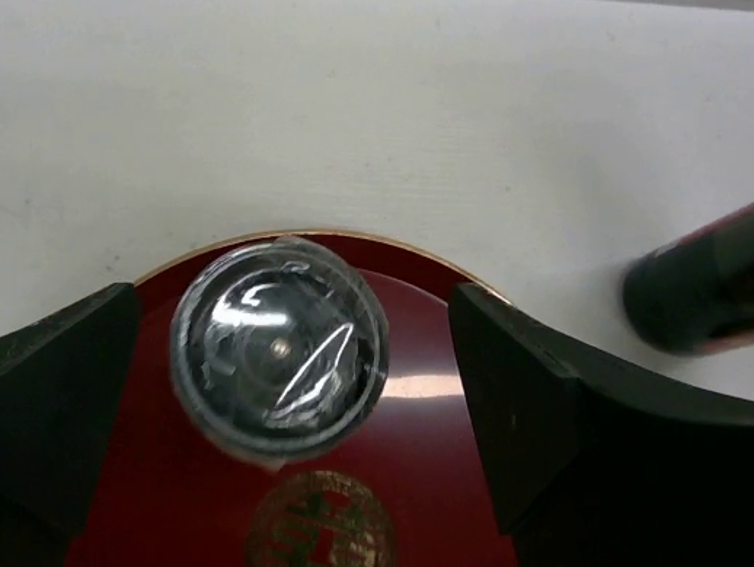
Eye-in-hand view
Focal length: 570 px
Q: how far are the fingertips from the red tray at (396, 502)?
173 mm.

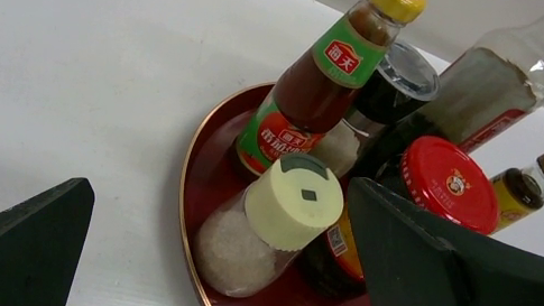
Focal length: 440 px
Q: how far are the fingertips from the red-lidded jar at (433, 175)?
154 mm.

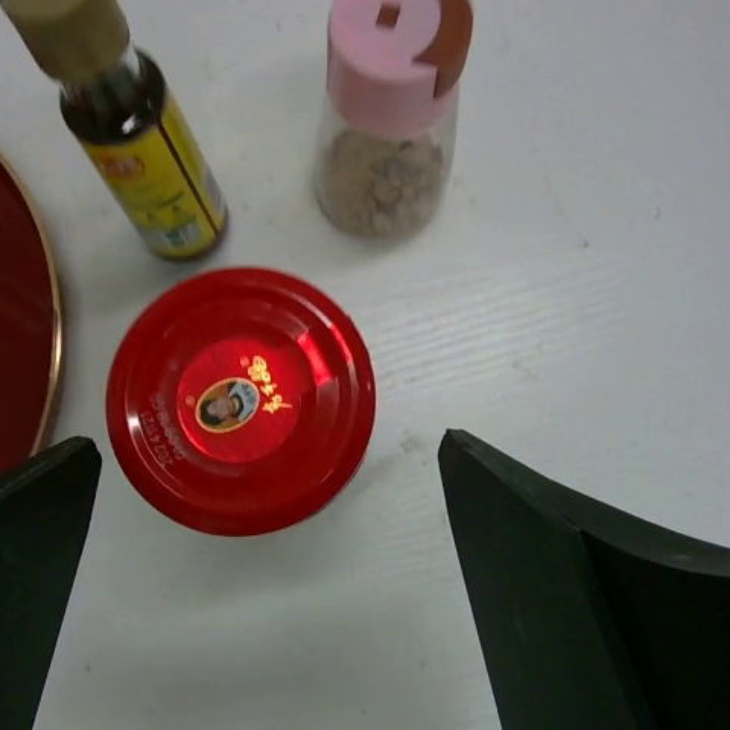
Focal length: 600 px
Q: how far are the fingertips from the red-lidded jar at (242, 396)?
15 mm.

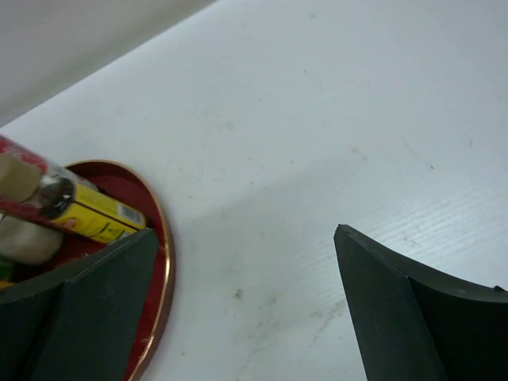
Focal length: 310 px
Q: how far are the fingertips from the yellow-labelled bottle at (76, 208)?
171 mm.

